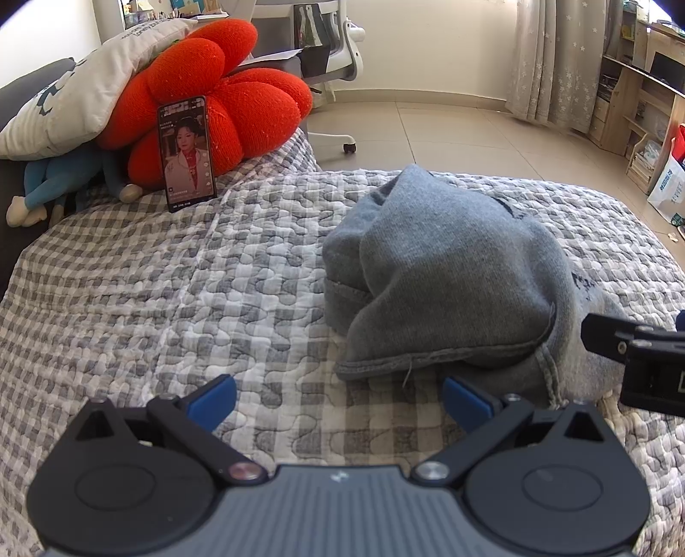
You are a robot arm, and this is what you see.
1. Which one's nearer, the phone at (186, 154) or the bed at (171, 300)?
The bed
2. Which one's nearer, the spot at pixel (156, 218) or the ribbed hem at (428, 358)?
The ribbed hem at (428, 358)
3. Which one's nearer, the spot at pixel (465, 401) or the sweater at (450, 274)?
The spot at pixel (465, 401)
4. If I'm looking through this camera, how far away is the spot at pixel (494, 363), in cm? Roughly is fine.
~16 cm
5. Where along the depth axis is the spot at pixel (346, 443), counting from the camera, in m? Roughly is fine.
~0.19 m
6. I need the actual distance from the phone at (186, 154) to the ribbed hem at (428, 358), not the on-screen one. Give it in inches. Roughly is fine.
~16 in
